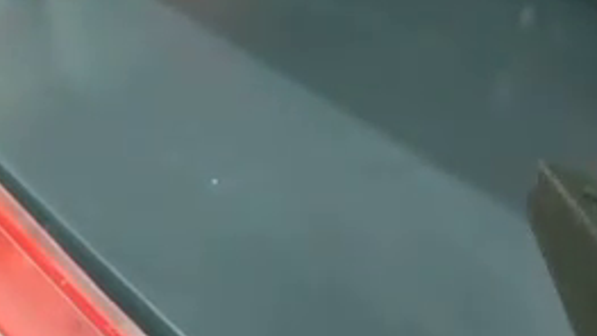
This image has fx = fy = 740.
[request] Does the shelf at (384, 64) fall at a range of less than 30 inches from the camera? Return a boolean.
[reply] True
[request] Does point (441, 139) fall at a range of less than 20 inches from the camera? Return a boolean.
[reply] True
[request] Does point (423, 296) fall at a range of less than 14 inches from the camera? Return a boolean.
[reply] True
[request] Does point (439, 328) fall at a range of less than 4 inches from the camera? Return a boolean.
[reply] False
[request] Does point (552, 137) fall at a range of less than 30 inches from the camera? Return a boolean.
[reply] True
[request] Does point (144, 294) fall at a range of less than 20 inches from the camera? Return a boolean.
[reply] True
